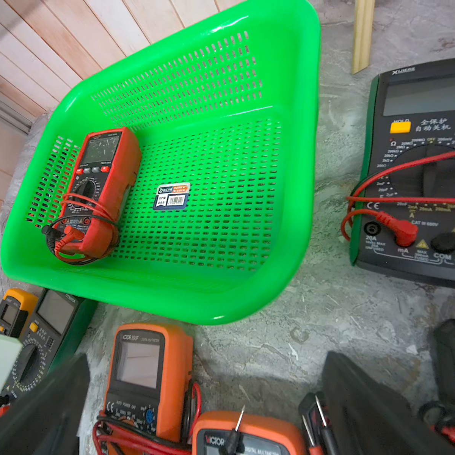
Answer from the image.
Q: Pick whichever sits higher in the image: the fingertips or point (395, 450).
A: The fingertips.
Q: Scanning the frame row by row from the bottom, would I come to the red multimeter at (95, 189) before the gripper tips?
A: No.
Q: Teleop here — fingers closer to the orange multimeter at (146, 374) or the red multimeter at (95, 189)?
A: The orange multimeter.
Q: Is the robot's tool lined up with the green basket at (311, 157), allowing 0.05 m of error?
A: No.
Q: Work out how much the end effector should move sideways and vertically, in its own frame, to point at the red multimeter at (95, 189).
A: Left 0.149 m; down 0.023 m.
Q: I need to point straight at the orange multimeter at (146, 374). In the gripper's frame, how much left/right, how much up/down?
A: Left 0.054 m; down 0.119 m.
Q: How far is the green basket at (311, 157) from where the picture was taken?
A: 0.159 m.
